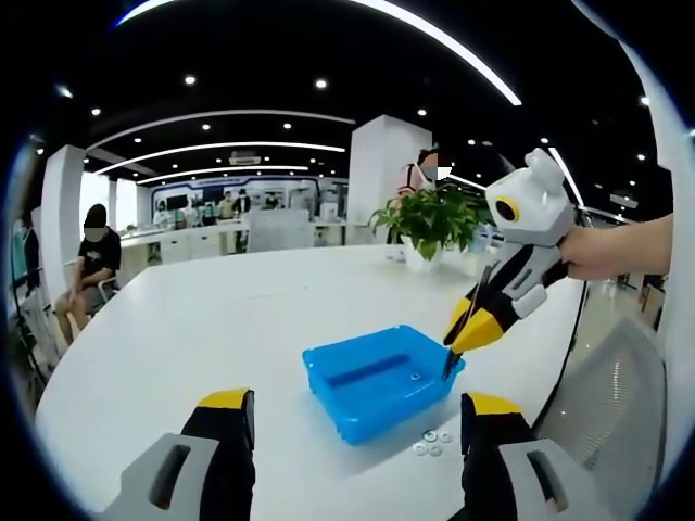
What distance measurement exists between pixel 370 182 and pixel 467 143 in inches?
80.35

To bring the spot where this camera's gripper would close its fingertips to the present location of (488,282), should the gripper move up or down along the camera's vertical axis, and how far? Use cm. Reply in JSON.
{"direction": "up", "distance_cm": 5.8}

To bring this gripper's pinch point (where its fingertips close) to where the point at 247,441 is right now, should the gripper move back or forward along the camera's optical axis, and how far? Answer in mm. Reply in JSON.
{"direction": "back", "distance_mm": 51}

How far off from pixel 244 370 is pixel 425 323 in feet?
1.147

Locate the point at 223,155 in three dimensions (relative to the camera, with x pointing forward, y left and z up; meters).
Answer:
(3.855, 3.020, 2.822)

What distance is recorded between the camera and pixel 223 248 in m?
2.370

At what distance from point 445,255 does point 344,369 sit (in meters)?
1.049

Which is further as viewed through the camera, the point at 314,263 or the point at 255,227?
the point at 255,227

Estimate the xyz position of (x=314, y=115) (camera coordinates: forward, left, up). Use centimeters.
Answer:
(284.3, 70.2, 261.9)

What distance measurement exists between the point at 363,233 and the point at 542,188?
3073 millimetres

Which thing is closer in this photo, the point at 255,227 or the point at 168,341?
the point at 168,341

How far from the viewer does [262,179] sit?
435.7 cm

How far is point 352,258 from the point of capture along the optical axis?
981 mm

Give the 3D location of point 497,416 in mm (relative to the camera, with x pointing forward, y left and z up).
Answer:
(71, -58, -56)

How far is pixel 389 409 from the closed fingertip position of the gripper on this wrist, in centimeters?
10.1

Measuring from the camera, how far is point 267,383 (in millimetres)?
270

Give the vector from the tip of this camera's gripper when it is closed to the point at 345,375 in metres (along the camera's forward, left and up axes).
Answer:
(0.178, 0.022, -0.067)

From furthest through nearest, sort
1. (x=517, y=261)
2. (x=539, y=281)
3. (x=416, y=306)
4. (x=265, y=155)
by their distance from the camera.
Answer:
1. (x=265, y=155)
2. (x=416, y=306)
3. (x=517, y=261)
4. (x=539, y=281)

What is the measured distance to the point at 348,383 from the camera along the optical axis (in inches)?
11.13

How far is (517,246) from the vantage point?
0.191 meters

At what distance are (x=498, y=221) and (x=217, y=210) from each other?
17.206 feet

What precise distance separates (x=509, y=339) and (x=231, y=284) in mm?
736

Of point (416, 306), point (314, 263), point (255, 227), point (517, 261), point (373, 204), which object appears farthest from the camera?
point (373, 204)

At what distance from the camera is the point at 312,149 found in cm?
442.1

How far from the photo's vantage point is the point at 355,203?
133.04 inches

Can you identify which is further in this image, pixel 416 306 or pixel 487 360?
pixel 416 306

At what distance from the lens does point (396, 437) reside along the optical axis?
203 millimetres
